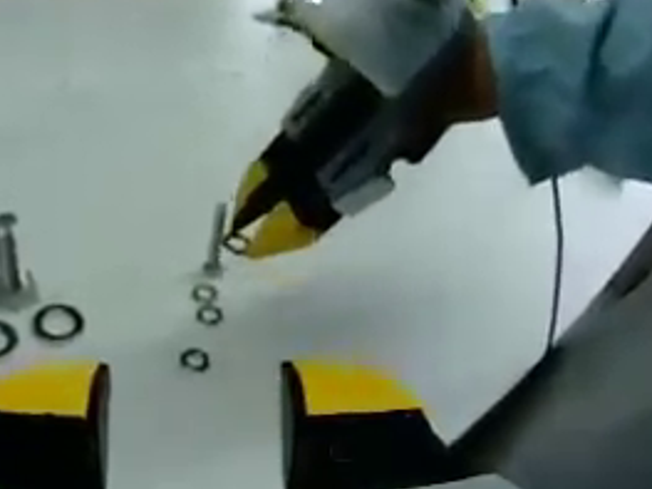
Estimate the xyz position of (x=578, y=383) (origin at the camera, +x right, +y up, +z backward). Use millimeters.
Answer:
(210, -120, -385)

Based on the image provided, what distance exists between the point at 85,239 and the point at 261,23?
0.777 metres

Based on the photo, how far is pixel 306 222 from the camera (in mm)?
292

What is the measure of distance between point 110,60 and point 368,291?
535 millimetres

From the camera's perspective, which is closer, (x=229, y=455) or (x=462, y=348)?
(x=229, y=455)

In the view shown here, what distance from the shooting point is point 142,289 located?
369mm

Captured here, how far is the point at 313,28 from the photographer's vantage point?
229 millimetres

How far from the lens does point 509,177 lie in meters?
0.667

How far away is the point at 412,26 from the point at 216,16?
90.4 centimetres

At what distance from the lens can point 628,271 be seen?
0.532 m

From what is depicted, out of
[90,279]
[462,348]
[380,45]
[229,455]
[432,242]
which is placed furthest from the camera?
[432,242]

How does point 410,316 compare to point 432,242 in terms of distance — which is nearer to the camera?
point 410,316

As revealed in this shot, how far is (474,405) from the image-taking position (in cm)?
35.5

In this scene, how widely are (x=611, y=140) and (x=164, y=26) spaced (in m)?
0.849

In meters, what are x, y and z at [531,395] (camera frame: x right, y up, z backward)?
(0.161, -0.120, -0.372)

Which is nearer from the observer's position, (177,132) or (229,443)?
(229,443)

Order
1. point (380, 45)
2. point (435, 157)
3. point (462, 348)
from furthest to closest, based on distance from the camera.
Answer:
point (435, 157)
point (462, 348)
point (380, 45)

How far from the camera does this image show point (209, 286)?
1.277 feet

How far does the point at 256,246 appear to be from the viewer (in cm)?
30.5

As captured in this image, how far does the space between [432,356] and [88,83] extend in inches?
21.37

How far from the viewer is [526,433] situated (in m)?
0.342

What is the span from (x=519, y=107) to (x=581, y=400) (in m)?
0.246

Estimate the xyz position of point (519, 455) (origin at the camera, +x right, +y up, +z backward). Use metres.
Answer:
(0.139, -0.147, -0.325)
